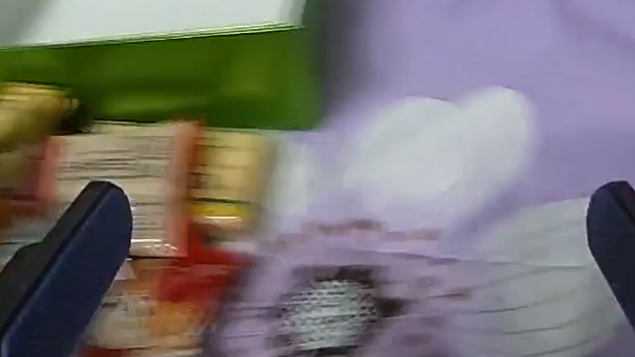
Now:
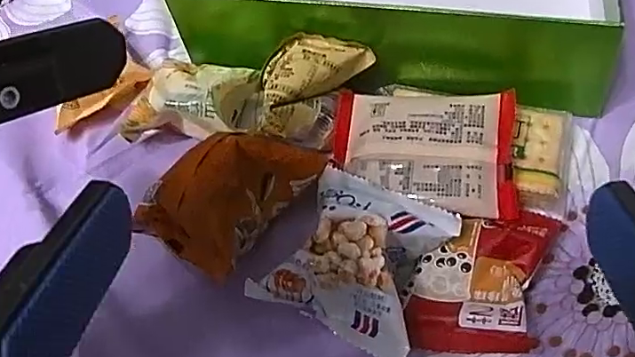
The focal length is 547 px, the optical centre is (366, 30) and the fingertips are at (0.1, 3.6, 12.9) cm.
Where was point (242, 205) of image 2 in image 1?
out of view
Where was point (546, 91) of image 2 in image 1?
[253, 108]
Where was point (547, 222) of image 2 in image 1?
[229, 258]
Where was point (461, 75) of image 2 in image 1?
[165, 103]
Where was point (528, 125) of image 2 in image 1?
[228, 150]
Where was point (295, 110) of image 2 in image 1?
[2, 160]
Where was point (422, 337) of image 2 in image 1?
out of view
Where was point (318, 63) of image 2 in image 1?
[16, 111]
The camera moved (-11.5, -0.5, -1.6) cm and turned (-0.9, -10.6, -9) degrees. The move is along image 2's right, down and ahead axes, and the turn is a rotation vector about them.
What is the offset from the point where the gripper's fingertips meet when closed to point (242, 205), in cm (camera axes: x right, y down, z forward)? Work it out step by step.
Same point in image 1: out of view, so can't triangulate
Depth ≈ 23.8 cm
Right of the camera ≈ -5.7 cm
Down from the camera ≈ 8.1 cm
Offset = (right, down, depth) − fingertips = (-5.7, 8.1, 23.8) − (0.1, 3.6, 12.9) = (-5.8, 4.5, 10.9) cm
Between the fingers? no
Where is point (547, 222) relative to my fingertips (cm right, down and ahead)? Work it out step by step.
Same point in image 1: (229, 258)
Lens distortion: too large to triangulate
Depth ≈ 23.5 cm
Right of the camera ≈ 8.5 cm
Down from the camera ≈ 9.0 cm
Offset = (right, down, depth) − fingertips = (8.5, 9.0, 23.5) − (0.1, 3.6, 12.9) = (8.4, 5.4, 10.6) cm
Between the fingers? no
